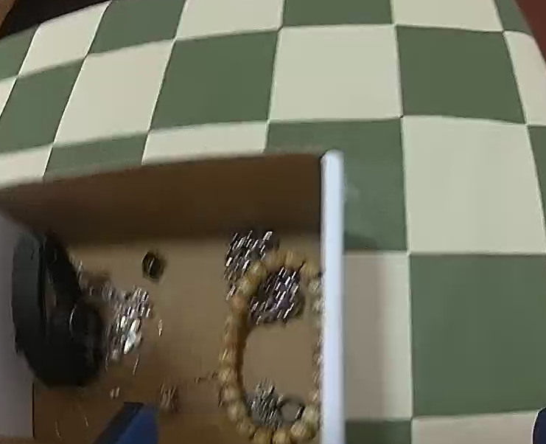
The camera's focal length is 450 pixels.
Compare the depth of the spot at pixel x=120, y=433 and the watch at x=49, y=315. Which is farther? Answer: Looks like the watch at x=49, y=315.
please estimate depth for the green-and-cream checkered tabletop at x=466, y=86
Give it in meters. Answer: About 0.247 m from the camera.
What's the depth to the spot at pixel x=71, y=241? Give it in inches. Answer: Close to 9.5 in.
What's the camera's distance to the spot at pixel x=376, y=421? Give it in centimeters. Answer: The spot at pixel x=376, y=421 sits about 18.7 cm away.
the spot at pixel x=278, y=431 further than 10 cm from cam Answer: Yes
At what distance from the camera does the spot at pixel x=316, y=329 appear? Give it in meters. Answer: It's roughly 0.207 m from the lens.
